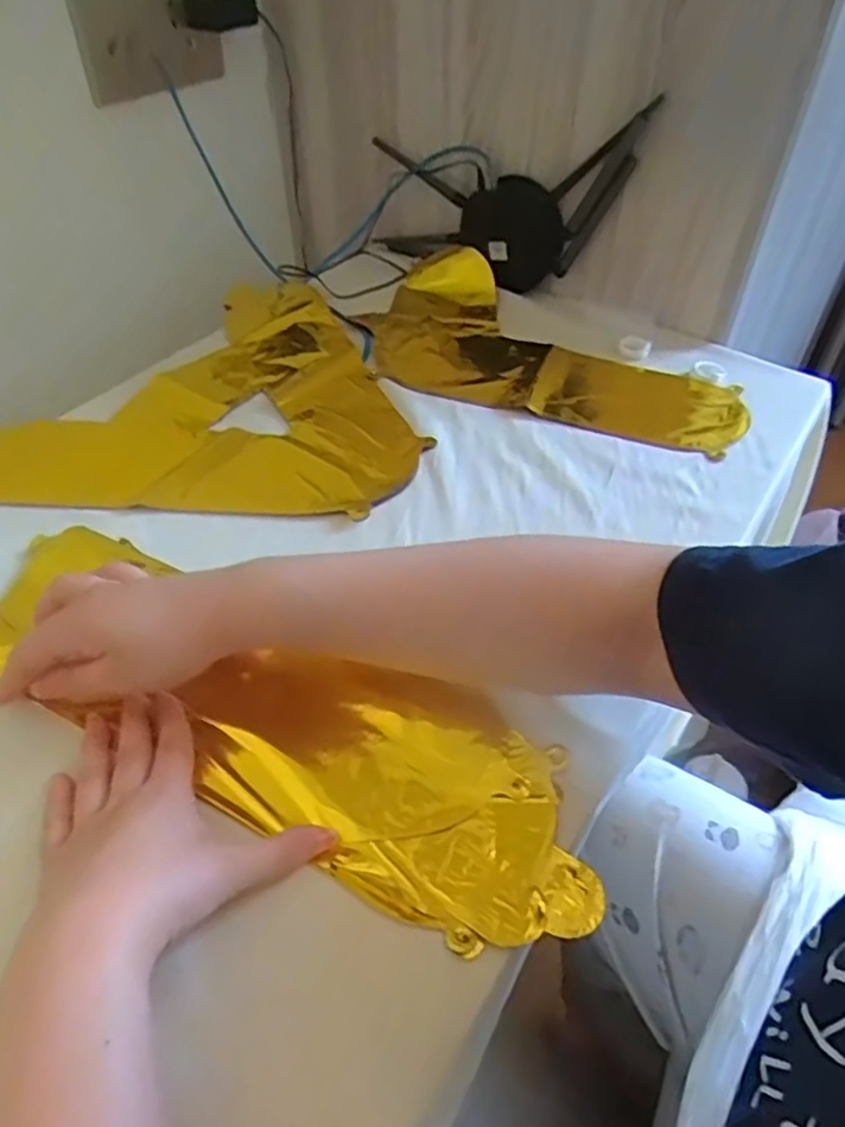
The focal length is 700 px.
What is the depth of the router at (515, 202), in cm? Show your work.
Edge pixels: (372, 142), (666, 97)
Physical size ≈ 32.1 cm
Size in the image = √((666 - 372)² + (142 - 97)²) = 297 px
Distance from the camera = focal length × physical size / size in the image = 700 × 32.1 / 297 = 75.7 cm
